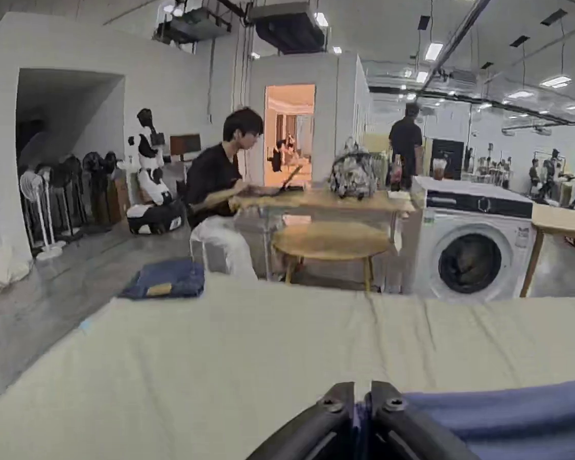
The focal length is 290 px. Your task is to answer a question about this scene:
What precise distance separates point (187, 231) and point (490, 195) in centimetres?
341.6

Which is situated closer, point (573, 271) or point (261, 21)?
point (573, 271)

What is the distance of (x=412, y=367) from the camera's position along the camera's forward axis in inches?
20.98

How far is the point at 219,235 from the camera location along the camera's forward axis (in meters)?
1.684

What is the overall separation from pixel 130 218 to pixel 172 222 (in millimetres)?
564

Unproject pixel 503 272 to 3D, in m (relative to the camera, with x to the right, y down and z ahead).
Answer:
(1.120, 0.211, 1.214)

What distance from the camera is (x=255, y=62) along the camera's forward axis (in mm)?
6058

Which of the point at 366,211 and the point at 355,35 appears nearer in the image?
the point at 366,211

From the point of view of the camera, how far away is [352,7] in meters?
6.237

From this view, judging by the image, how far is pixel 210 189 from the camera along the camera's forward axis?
1.656m

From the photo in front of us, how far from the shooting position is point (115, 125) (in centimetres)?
419.1

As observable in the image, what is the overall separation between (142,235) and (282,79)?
448.3cm

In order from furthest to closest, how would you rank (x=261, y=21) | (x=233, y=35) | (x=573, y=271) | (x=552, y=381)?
(x=233, y=35) > (x=261, y=21) > (x=573, y=271) > (x=552, y=381)

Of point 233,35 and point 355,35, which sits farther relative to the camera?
point 355,35

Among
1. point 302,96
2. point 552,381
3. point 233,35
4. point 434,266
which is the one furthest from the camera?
point 302,96

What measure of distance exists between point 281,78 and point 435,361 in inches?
261.18

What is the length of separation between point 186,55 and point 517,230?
20.968 ft

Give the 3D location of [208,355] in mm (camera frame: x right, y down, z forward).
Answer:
(-188, 273, 606)

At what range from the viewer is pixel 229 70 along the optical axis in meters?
5.515

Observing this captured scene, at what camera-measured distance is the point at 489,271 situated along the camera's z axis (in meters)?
1.253

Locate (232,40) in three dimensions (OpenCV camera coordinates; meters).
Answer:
(-1.356, -3.930, 5.324)

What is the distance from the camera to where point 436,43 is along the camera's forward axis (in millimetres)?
5008

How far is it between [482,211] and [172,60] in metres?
5.944
